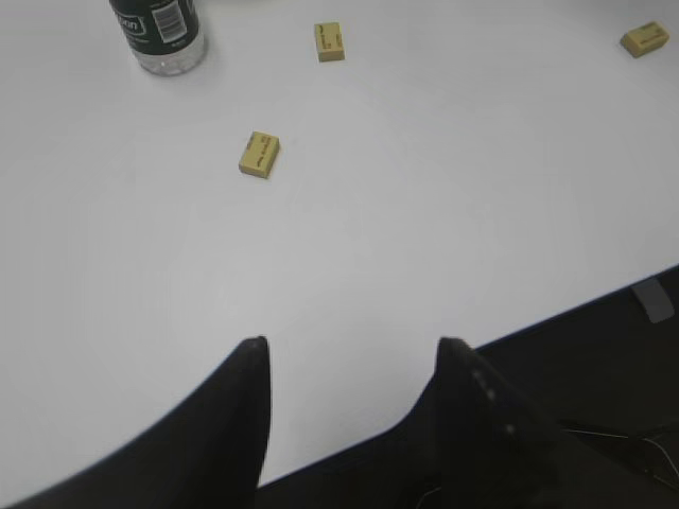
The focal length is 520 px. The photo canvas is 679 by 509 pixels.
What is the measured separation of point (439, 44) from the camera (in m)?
0.452

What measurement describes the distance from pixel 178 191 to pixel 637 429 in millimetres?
1028

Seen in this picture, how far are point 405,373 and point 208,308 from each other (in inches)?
5.38

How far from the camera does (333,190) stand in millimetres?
389

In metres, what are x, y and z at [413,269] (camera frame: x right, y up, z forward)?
(0.051, -0.024, 0.363)

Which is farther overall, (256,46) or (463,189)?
(256,46)

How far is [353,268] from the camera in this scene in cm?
36.2

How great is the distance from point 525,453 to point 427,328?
0.903ft

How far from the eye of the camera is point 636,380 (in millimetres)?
1067

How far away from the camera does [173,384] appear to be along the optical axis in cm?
32.8

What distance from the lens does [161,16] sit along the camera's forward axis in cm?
37.9

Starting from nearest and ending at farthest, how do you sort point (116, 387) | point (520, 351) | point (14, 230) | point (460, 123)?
point (116, 387)
point (14, 230)
point (460, 123)
point (520, 351)

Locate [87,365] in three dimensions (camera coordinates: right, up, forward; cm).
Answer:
(-15.9, -8.2, 33.2)

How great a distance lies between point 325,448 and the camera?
31.3cm

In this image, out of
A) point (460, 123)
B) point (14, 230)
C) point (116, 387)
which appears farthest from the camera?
point (460, 123)

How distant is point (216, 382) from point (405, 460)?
979mm

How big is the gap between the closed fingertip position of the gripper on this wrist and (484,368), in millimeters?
33

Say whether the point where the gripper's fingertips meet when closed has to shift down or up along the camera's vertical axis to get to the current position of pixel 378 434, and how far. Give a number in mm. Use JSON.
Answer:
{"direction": "down", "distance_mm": 86}

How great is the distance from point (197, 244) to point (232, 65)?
0.165 metres

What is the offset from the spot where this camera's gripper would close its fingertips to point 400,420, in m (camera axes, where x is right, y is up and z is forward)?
(0.035, -0.079, 0.202)

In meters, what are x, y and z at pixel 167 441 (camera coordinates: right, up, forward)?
(-0.025, -0.030, 0.077)

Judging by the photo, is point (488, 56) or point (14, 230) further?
point (488, 56)

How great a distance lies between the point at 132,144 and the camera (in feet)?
1.323

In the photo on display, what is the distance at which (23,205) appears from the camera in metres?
0.380

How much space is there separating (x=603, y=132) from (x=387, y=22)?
20.2 cm

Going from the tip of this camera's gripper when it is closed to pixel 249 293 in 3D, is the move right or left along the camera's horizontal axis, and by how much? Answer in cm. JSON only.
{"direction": "left", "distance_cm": 6.4}

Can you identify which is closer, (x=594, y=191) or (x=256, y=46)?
(x=594, y=191)
